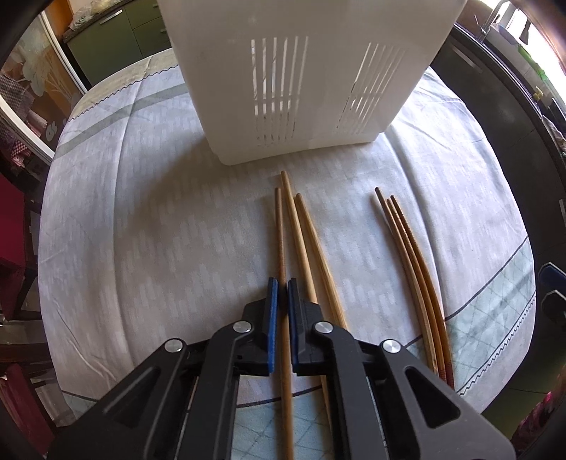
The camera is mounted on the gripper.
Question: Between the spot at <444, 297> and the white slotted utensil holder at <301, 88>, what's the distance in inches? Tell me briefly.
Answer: 6.9 inches or so.

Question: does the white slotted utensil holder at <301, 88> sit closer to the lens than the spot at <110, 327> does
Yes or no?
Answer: Yes

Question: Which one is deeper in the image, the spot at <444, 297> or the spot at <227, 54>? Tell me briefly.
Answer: The spot at <444, 297> lies farther out.

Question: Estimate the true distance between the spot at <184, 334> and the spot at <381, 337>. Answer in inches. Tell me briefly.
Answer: The distance is about 5.1 inches.

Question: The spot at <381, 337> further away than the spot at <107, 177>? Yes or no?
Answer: No

